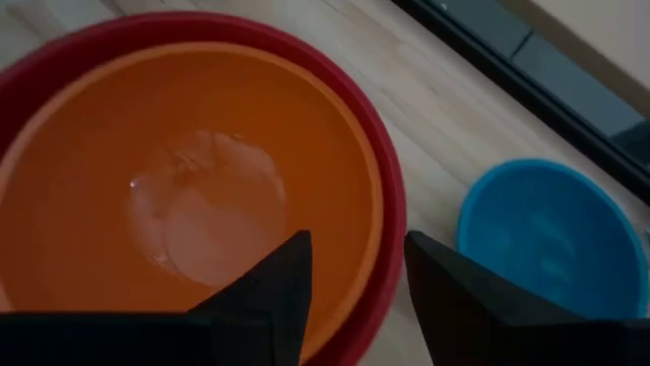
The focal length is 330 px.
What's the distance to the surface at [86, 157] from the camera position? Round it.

22 centimeters

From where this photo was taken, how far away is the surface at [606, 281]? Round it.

26 centimeters

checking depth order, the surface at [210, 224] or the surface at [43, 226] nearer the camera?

The surface at [43, 226]

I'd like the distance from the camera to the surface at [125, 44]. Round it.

22 centimeters

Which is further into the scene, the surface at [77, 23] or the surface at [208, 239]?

The surface at [77, 23]

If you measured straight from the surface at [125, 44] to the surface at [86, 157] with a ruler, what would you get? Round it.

8 centimeters

